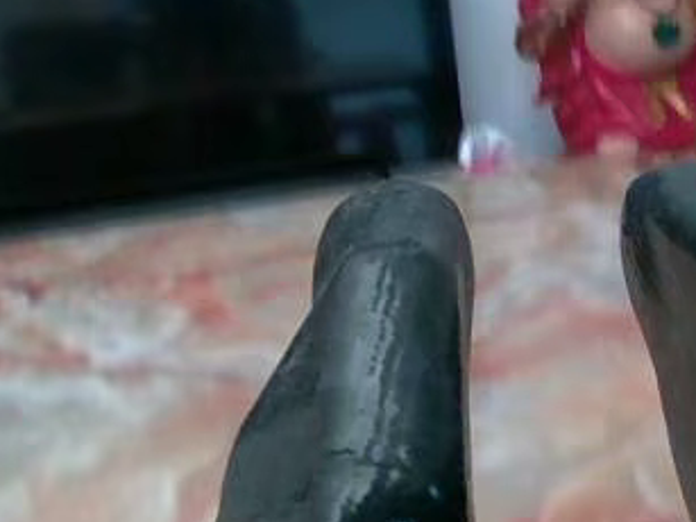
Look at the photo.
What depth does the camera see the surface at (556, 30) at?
1.147 metres.
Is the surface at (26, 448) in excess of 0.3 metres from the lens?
Yes.
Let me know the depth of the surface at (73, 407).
0.493 metres.
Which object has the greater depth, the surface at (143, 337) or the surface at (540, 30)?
The surface at (540, 30).
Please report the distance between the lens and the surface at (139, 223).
0.864 metres.
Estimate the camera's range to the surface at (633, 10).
1.152 metres.
